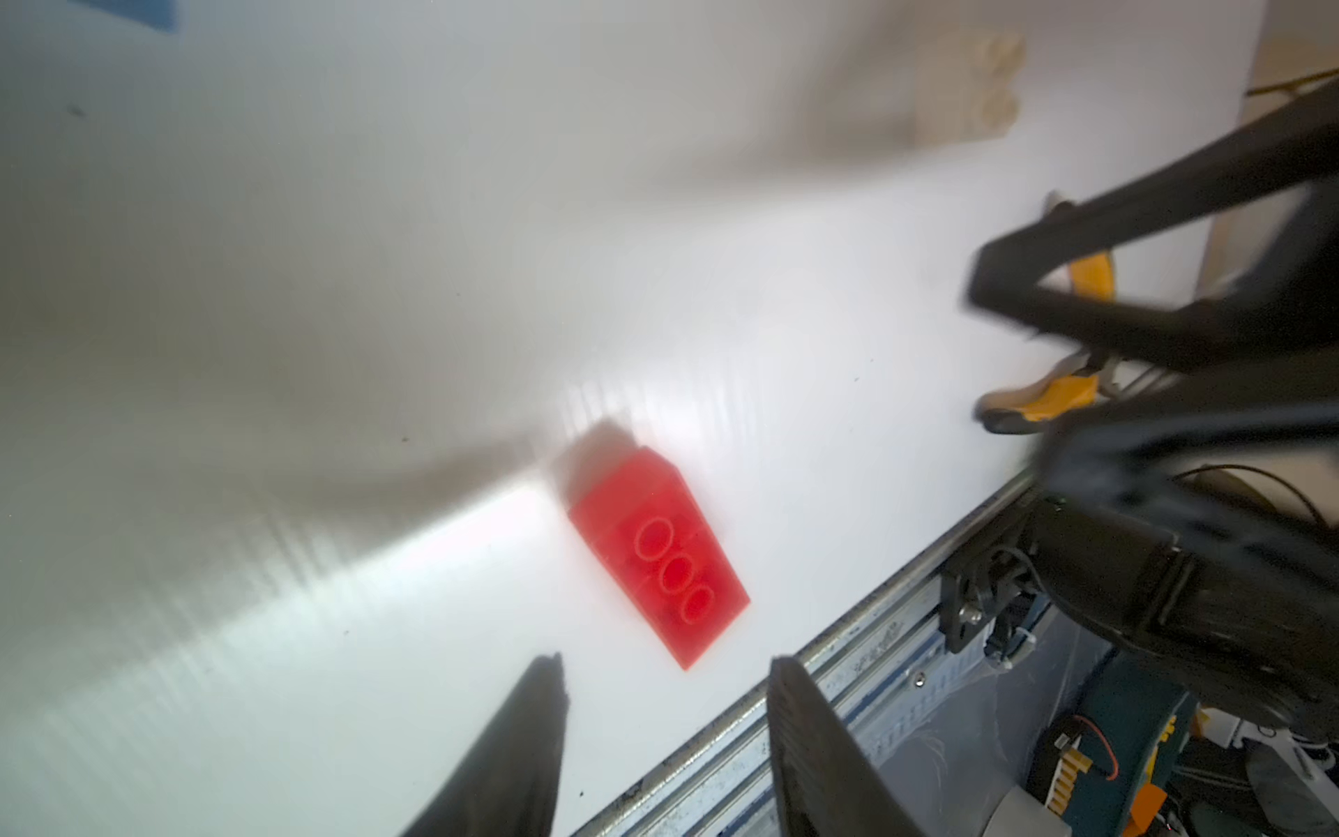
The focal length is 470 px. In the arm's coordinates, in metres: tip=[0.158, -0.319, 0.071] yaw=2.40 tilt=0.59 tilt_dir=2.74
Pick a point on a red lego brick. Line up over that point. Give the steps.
Red lego brick: at (639, 518)
Where the gripper would land: (563, 540)
Gap right in the picture ≈ 0.015 m
Gap up in the picture ≈ 0.013 m
Picture right, in the arm's axes = (cos(yaw), sin(yaw)) = (cos(2.40), sin(2.40)) = (-0.737, 0.675)
Picture up, in the arm's axes = (-sin(yaw), cos(yaw)) = (-0.675, -0.737)
Move = gap right * picture right + gap up * picture up = 0.015 * (-0.737, 0.675) + 0.013 * (-0.675, -0.737) = (-0.020, 0.001) m
New position = tip + move = (0.158, -0.319) + (-0.020, 0.001) = (0.138, -0.318) m
Length of the move = sqrt((-0.020)^2 + 0.001^2) = 0.02002 m
Lined up before the move (within 0.02 m)? 0.02002 >= 0.02, so no
